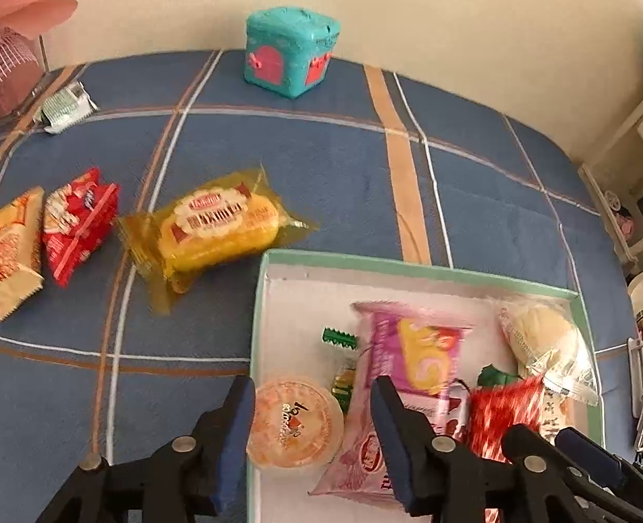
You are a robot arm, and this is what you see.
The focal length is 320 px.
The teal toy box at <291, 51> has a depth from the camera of 0.26 meters.
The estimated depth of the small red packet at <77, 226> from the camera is 0.15 meters.
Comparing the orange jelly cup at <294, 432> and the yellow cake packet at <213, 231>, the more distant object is the yellow cake packet.
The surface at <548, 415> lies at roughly 0.18 meters from the camera.
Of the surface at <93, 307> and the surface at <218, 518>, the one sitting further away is the surface at <93, 307>.
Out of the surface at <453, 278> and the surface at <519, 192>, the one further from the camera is the surface at <519, 192>.
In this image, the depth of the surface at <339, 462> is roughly 0.12 meters.
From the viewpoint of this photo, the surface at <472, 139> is 0.35 meters away.
